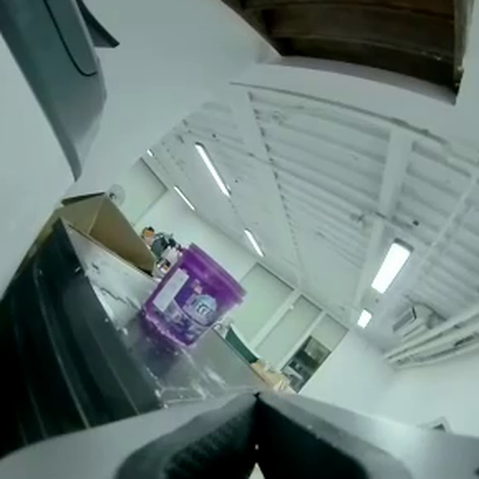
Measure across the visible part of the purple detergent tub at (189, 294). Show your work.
Real size ≈ 13.2 cm
Edges: (162, 279), (213, 324)
Size in the image = √((213 − 162)² + (324 − 279)²) = 68 px
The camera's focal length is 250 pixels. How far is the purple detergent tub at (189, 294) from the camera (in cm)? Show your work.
Depth = focal length × real size / size in the image = 250 × 13.2 / 68 = 48.5 cm
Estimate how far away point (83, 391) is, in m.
0.271
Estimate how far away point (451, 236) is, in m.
1.849
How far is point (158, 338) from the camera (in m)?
0.398
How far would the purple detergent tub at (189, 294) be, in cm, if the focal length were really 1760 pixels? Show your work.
Depth = focal length × real size / size in the image = 1760 × 13.2 / 68 = 341.6 cm
